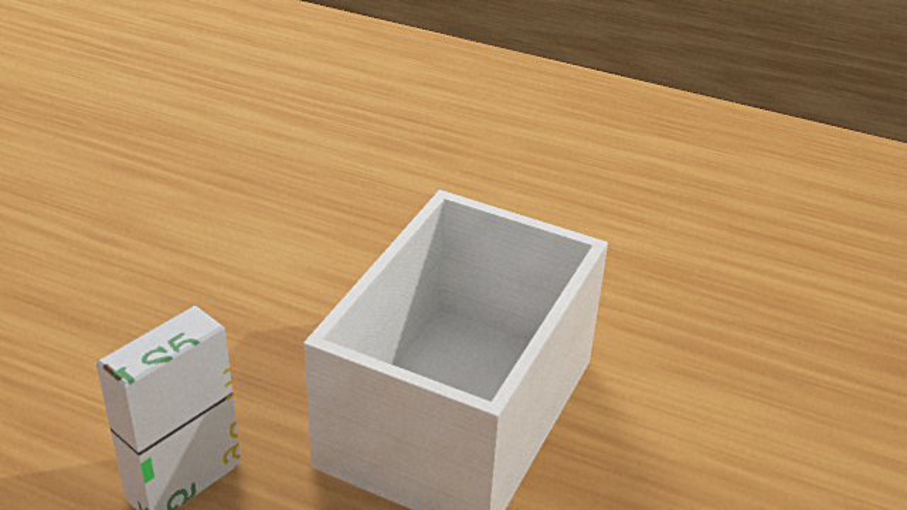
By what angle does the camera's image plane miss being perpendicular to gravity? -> 52 deg
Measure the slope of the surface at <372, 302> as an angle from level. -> 90 deg
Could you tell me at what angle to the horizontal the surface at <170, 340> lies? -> 0 deg
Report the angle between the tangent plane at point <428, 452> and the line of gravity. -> 0 deg
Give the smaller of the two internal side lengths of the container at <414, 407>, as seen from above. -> 2 inches
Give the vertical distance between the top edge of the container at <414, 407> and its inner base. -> 2 inches
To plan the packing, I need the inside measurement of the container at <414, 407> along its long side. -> 3 inches
